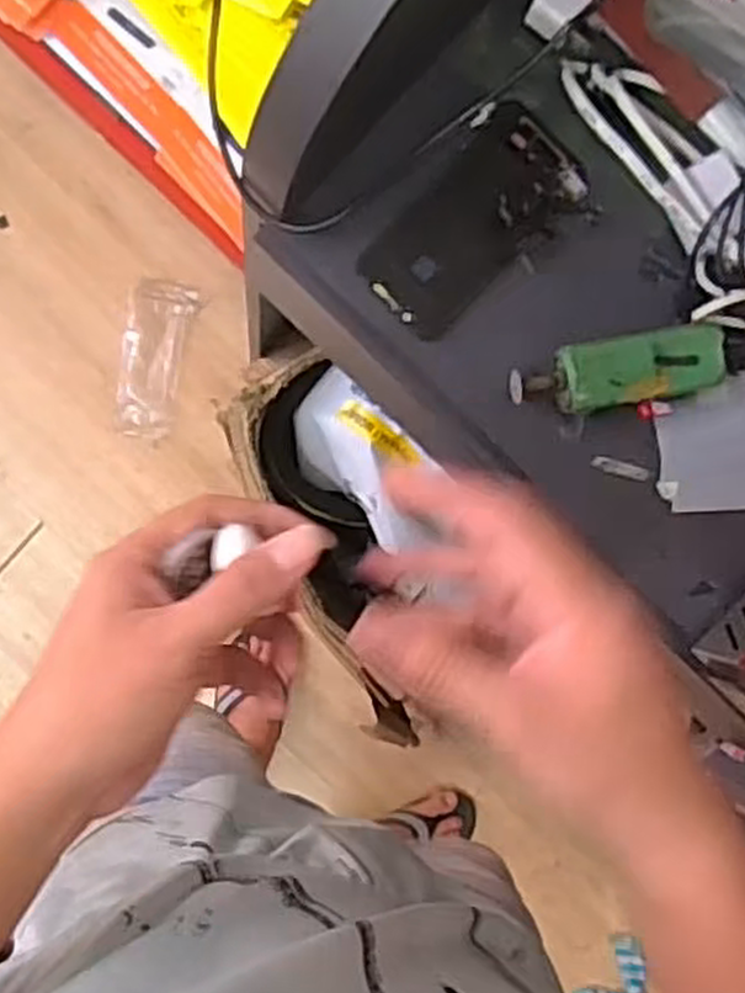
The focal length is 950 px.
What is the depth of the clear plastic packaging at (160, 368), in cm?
137.0
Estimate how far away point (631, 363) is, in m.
0.589
